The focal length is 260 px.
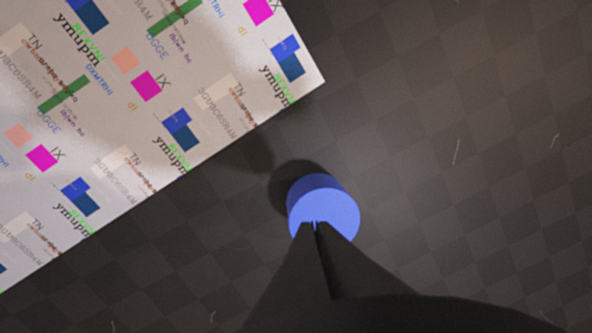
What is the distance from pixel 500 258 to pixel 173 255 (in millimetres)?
246

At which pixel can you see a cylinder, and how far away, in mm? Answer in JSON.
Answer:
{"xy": [322, 204], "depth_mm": 143}

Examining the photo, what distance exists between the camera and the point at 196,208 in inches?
6.62

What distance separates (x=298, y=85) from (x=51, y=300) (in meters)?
0.221

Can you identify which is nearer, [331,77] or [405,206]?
[331,77]

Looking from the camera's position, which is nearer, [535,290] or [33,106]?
[33,106]

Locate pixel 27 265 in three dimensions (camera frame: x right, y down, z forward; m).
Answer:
(-0.176, 0.065, 0.168)

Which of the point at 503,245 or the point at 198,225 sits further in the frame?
the point at 503,245

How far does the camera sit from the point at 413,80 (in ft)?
0.522

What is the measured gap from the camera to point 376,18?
148mm

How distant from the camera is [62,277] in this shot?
17.3 centimetres

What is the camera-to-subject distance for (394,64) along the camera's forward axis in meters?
0.155

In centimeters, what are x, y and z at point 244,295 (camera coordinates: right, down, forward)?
(-3.8, 9.5, 18.9)

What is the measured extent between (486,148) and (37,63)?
0.906 feet

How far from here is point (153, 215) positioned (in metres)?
0.167

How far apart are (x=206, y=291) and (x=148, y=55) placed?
159 millimetres

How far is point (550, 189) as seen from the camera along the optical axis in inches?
7.39

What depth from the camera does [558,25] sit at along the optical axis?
0.158 metres
